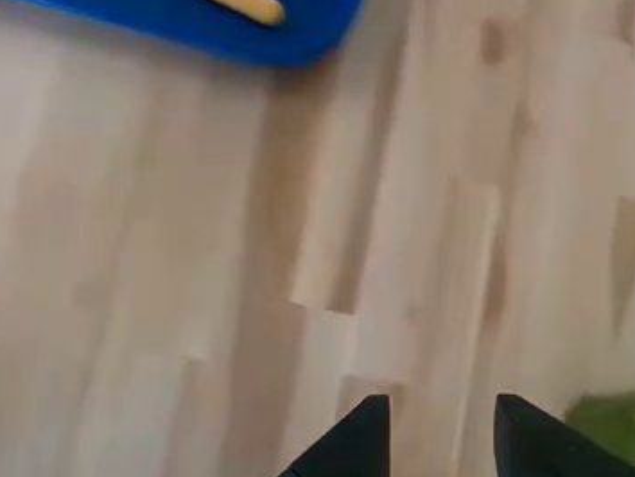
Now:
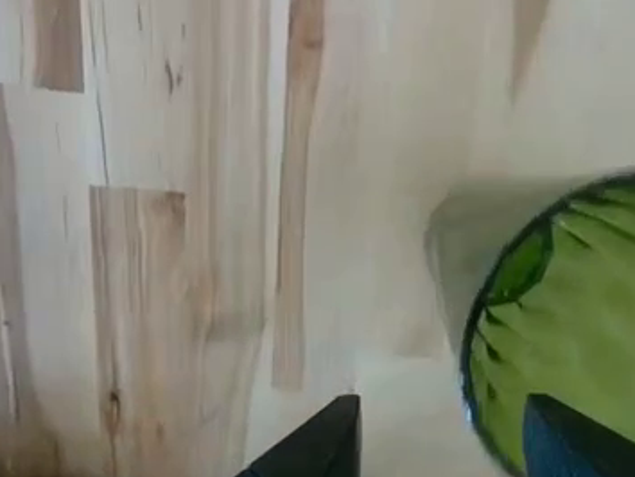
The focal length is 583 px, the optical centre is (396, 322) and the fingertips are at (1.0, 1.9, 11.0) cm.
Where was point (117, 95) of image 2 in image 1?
[375, 319]
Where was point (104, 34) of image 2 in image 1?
[375, 283]
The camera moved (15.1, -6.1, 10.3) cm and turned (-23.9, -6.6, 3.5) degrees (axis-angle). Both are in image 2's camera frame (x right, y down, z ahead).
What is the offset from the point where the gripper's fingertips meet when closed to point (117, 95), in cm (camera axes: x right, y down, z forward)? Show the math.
Same point in image 1: (375, 319)
Lens distortion: small
Corrected for the turn = (375, 319) rotated by (23.9, 6.6, -3.5) degrees = (436, 59)
Parallax in x = 436 - 117 = 319 px
Pixels from centre = 436 - 396 = 40 px
Depth = (focal length * move right - pixels from centre * move ahead) / parallax = (583 * 15.1 - 40 * 10.3) / 319 = (8803.3 - 412) / 319 = 8391.3 / 319 = 26.3 cm
Right of the camera = (x - centre x) * depth / focal length = (117 - 396) * 26.3 / 583 = -12.6 cm
Down from the camera = (y - centre y) * depth / focal length = (95 - 322) * 26.3 / 583 = -10.2 cm
From the fingertips = (right, down, depth) - fingertips = (-12.6, -10.2, 26.3) - (1.0, 1.9, 11.0) = (-13.6, -12.1, 15.3) cm
Is that point where the fingertips would close? no
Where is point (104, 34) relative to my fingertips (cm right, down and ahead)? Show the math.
Same point in image 1: (375, 283)
Lens distortion: small
Corrected for the turn = (375, 283) rotated by (23.9, 6.6, -3.5) degrees = (434, 14)
Parallax in x = 434 - 104 = 330 px
Pixels from centre = 434 - 396 = 38 px
Depth = (focal length * move right - pixels from centre * move ahead) / parallax = (583 * 15.1 - 38 * 10.3) / 330 = (8803.3 - 391.4) / 330 = 8411.9 / 330 = 25.5 cm
Right of the camera ~ -12.9 cm
Down from the camera ~ -12.8 cm
From the fingertips = (right, down, depth) - fingertips = (-12.9, -12.8, 25.5) - (1.0, 1.9, 11.0) = (-13.9, -14.7, 14.5) cm
Is that point where the fingertips would close? no
